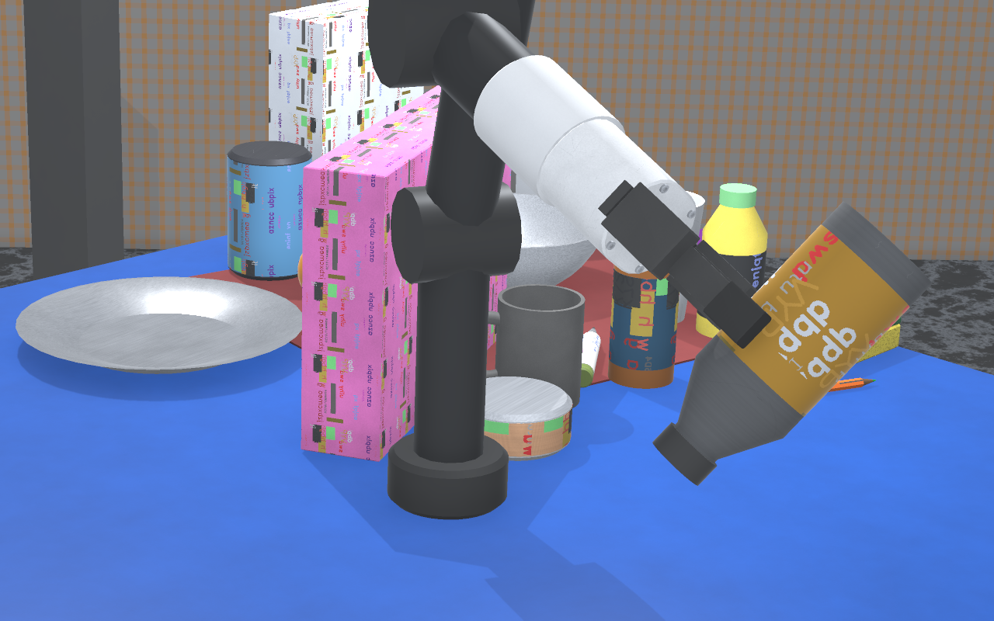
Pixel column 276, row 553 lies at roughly 1.33 m from the camera.
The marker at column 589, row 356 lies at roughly 1.65 m from the camera.
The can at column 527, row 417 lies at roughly 1.48 m from the camera.
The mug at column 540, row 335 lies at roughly 1.55 m from the camera.
